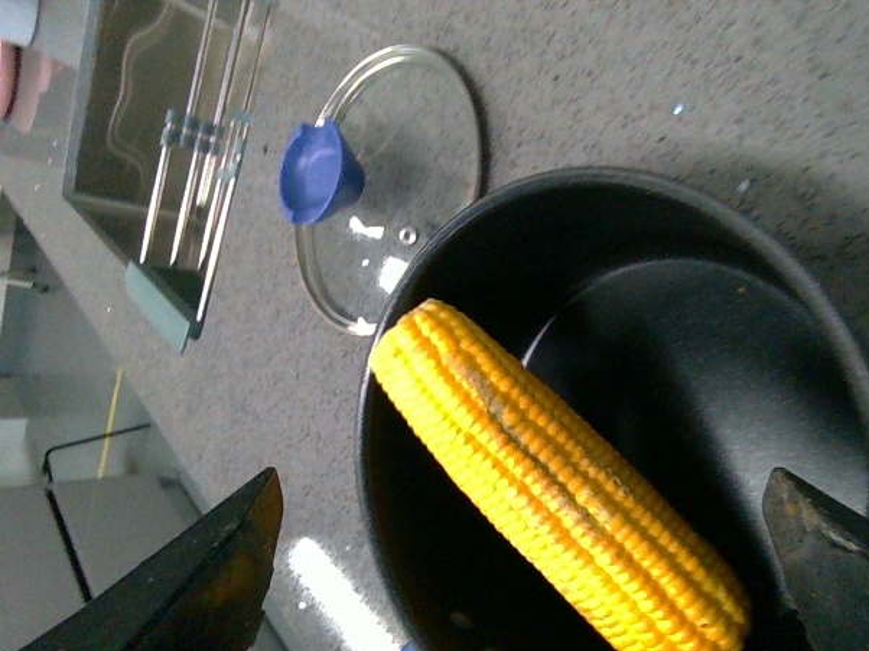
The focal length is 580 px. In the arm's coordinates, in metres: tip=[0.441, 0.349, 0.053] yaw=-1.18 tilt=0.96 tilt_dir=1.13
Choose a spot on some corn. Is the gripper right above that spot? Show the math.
Corn: at (656, 591)
Going straight down, the gripper lands at: (754, 457)
Gap right in the image: about -0.015 m
Gap up in the image: about -0.039 m
Image right, in the arm's axes = (cos(yaw), sin(yaw)) = (cos(-1.18), sin(-1.18)) = (0.381, -0.925)
Image up, in the arm's axes = (-sin(yaw), cos(yaw)) = (0.925, 0.381)
Move = gap right * image right + gap up * image up = -0.015 * (0.381, -0.925) + (-0.039) * (0.925, 0.381) = (-0.042, -0.001) m
Target = tip + move = (0.441, 0.349) + (-0.042, -0.001) = (0.399, 0.348) m
Length of the move = sqrt((-0.042)^2 + (-0.001)^2) = 0.042 m
Lined up (within 0.02 m)? 0.042 >= 0.02, so no
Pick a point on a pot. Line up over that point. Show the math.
Pot: at (671, 324)
Going straight down, the gripper lands at: (754, 457)
Gap right in the image: about -0.026 m
Gap up in the image: about 0.050 m
Image right, in the arm's axes = (cos(yaw), sin(yaw)) = (cos(-1.18), sin(-1.18)) = (0.381, -0.925)
Image up, in the arm's axes = (-sin(yaw), cos(yaw)) = (0.925, 0.381)
Move = gap right * image right + gap up * image up = -0.026 * (0.381, -0.925) + 0.050 * (0.925, 0.381) = (0.036, 0.043) m
Target = tip + move = (0.441, 0.349) + (0.036, 0.043) = (0.477, 0.392) m
Length of the move = sqrt(0.036^2 + 0.043^2) = 0.056 m
Already lined up (within 0.02 m)? 0.056 >= 0.02, so no
